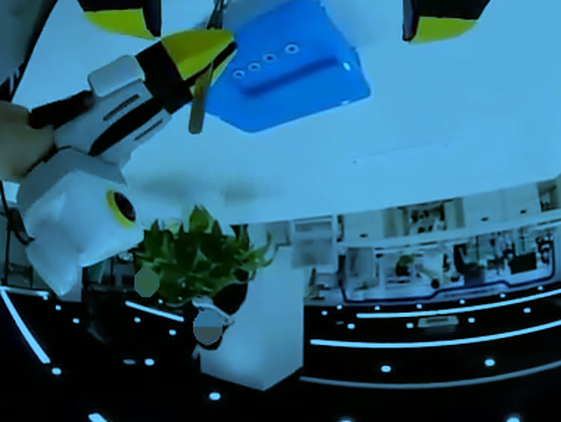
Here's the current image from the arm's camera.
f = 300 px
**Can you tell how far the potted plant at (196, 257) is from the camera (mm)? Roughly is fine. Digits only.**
699

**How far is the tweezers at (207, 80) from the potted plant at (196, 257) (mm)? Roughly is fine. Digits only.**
576

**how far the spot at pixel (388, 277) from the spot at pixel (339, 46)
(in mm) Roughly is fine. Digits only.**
5205

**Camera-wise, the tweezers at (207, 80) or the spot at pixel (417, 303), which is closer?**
tweezers at (207, 80)

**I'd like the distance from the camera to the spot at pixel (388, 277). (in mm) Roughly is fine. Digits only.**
4894

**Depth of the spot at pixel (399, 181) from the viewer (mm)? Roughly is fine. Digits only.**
772

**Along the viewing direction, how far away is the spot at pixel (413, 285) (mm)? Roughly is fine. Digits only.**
4751

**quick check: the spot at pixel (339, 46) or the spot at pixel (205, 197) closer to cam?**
spot at pixel (339, 46)

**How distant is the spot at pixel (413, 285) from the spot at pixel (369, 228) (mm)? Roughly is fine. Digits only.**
2736

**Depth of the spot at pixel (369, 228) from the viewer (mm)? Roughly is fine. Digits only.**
2764

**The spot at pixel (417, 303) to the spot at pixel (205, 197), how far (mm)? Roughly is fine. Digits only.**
4959

